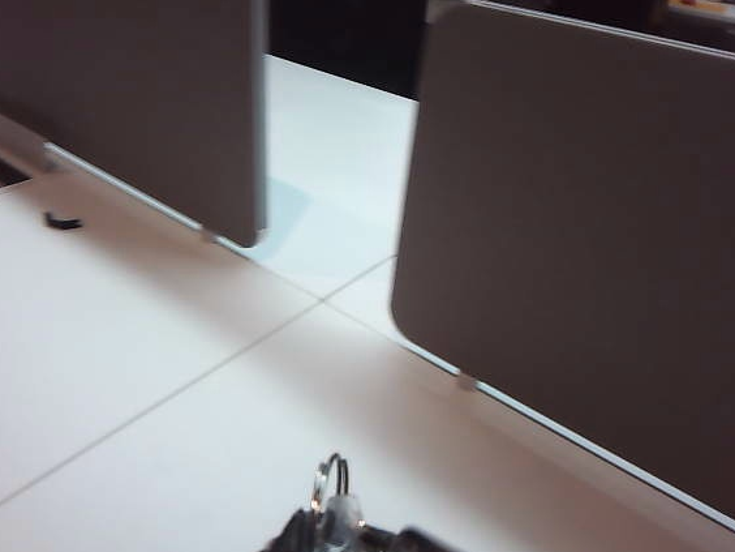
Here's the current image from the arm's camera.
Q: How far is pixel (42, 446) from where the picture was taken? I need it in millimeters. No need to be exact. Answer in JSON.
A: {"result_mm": 498}
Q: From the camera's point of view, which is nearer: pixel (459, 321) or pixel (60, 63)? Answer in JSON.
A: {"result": "pixel (459, 321)"}
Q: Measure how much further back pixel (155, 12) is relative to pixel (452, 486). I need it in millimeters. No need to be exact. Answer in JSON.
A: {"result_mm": 142}
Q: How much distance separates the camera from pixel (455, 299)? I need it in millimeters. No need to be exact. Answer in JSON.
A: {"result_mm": 542}
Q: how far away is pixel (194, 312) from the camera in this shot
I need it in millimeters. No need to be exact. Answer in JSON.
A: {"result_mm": 659}
